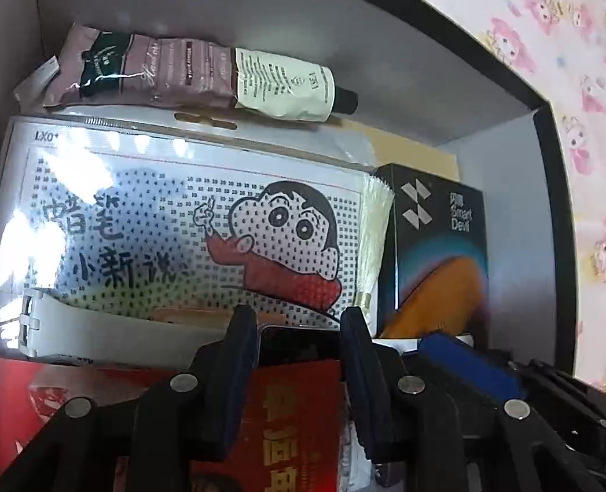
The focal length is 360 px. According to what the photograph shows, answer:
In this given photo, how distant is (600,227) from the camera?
34.5 cm

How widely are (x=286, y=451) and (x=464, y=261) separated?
0.157 metres

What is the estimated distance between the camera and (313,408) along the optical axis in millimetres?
134

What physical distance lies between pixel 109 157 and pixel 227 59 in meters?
0.068

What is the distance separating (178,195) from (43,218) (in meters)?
0.058

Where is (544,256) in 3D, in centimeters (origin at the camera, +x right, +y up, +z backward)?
(17.2, -1.0, -21.1)

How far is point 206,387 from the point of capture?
8.2 cm

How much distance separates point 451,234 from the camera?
20.7 cm

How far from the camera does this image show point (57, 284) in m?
0.111

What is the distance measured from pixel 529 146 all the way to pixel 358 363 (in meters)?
0.227

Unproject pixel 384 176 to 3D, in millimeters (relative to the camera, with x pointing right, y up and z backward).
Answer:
(45, 38, -189)

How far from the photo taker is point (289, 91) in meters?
0.158

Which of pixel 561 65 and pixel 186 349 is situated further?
pixel 561 65

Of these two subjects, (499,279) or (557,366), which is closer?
(557,366)

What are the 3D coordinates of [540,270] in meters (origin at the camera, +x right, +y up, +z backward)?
(0.169, -0.019, -0.213)

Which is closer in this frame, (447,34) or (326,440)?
(326,440)

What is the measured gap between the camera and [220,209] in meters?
0.145

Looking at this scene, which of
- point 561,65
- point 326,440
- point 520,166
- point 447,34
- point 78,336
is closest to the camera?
point 78,336

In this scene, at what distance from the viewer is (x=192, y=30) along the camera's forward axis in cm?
14.8

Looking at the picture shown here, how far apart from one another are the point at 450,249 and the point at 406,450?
15.8cm

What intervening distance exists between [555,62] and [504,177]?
0.361 metres

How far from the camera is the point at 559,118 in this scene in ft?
1.211

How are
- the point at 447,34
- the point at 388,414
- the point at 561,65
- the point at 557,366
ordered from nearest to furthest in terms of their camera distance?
the point at 388,414 → the point at 447,34 → the point at 557,366 → the point at 561,65
